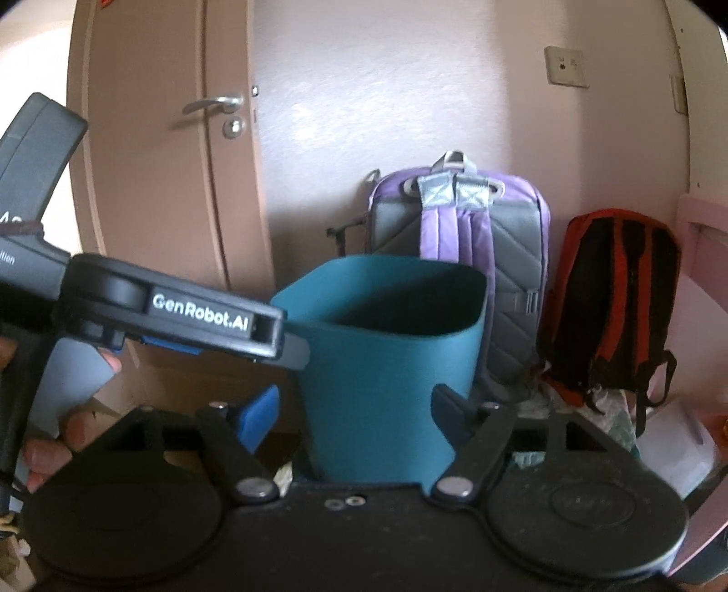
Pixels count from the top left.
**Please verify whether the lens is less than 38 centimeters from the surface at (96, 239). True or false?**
false

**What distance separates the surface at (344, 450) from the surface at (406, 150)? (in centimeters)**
~58.5 centimeters

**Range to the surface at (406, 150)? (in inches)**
Depth: 25.7 inches.

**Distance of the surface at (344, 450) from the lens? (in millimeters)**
365 millimeters, roughly.

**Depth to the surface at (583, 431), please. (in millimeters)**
The depth is 72 millimeters.

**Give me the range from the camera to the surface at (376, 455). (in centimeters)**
Around 34.6 centimeters.

